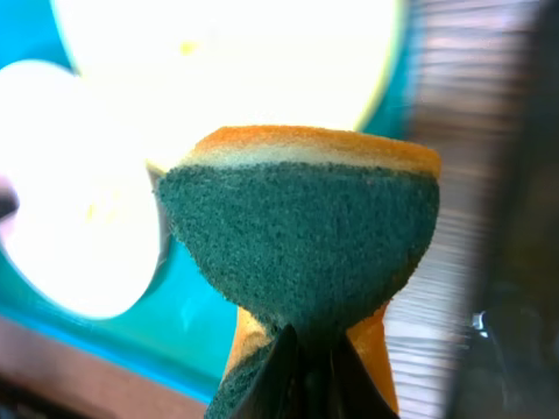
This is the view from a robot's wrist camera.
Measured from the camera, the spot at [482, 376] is 204 millimetres away.
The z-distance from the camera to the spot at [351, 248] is 79 millimetres.
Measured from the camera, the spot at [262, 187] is 80 millimetres away.
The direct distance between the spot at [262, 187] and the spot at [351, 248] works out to 23 millimetres.
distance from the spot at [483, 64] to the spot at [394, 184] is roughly 125 millimetres
